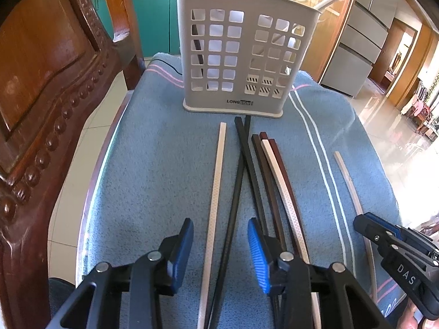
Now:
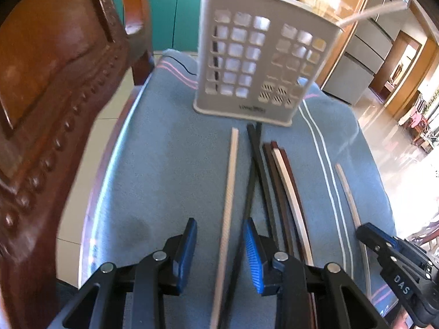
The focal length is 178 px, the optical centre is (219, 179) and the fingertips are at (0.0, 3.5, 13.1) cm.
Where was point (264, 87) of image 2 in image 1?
[249, 79]
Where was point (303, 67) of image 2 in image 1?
[285, 55]
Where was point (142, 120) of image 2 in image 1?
[132, 121]
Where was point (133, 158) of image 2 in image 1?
[124, 158]
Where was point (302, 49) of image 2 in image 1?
[282, 37]
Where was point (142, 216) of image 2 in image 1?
[132, 213]
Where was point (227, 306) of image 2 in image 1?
[215, 301]
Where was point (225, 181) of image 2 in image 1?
[212, 174]
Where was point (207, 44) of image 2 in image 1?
[187, 44]
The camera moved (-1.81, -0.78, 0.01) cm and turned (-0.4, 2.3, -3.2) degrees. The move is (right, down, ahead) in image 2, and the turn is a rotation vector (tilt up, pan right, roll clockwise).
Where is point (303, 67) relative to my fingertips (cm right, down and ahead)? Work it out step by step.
In image 1: (285, 55)
Lens distortion: too large to triangulate
Estimated depth ≈ 14.8 cm
Right of the camera ≈ 9.0 cm
Down from the camera ≈ -12.2 cm
From the fingertips = (right, down, depth) - fingertips = (9.0, -12.2, 14.8) - (0.0, 3.5, 13.1) = (9.0, -15.7, 1.7) cm
If I closed now, would that point be between the fingertips? no
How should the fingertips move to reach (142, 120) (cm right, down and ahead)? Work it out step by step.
In image 1: (132, 121)
Lens distortion: too large to triangulate
Estimated depth ≈ 15.8 cm
Right of the camera ≈ -7.7 cm
Down from the camera ≈ -6.0 cm
From the fingertips = (right, down, depth) - fingertips = (-7.7, -6.0, 15.8) - (0.0, 3.5, 13.1) = (-7.7, -9.5, 2.7) cm
If I closed now, would that point be between the fingertips? no
